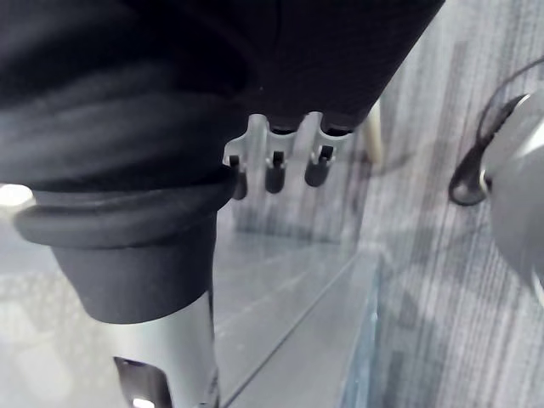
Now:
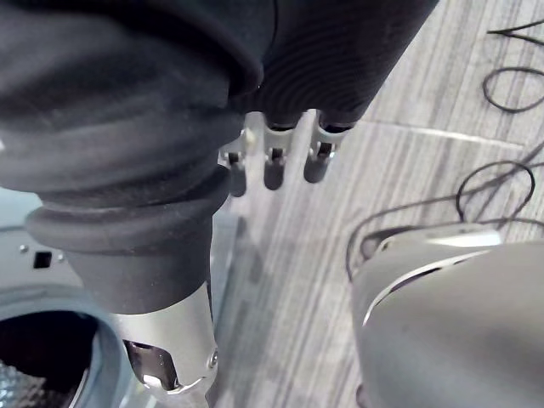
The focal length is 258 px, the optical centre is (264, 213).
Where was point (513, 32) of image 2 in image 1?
out of view
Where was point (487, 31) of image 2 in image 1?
out of view
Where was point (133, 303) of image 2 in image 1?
on the gripper
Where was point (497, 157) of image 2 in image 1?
out of view
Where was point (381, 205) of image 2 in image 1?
out of view
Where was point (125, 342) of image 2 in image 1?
on the gripper
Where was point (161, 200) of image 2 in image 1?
on the gripper
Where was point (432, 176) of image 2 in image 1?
out of view
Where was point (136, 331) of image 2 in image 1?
on the gripper
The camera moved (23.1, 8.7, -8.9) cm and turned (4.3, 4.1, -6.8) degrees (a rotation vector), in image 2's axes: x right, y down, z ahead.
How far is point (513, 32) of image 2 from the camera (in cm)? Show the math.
In image 1: out of view, so can't triangulate
Depth ~ 47.6 cm
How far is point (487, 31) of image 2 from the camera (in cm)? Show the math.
In image 1: out of view, so can't triangulate
Depth ~ 49.1 cm
